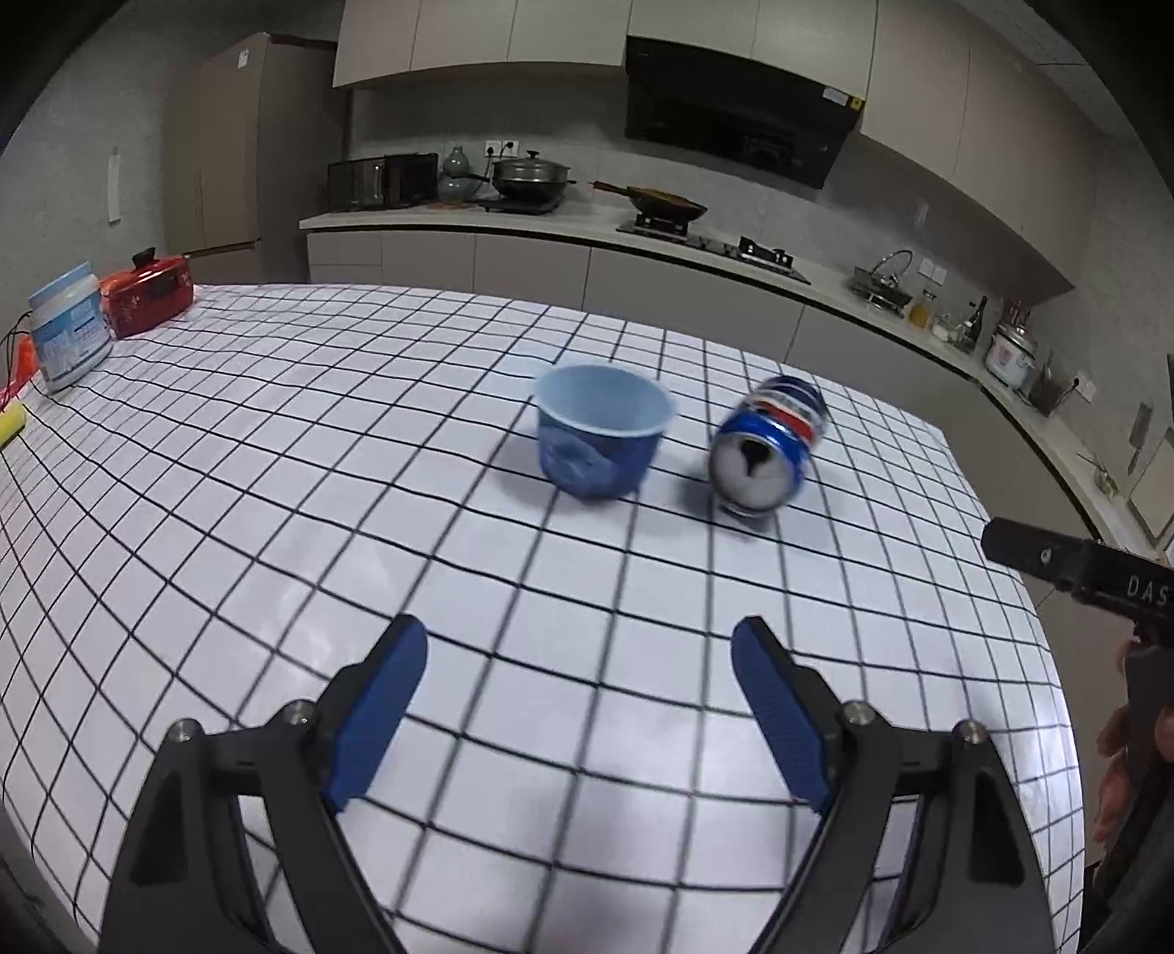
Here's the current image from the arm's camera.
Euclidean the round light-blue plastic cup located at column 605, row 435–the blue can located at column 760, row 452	9 centimeters
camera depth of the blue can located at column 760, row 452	23 centimeters
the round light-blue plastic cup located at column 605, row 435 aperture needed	7 centimeters
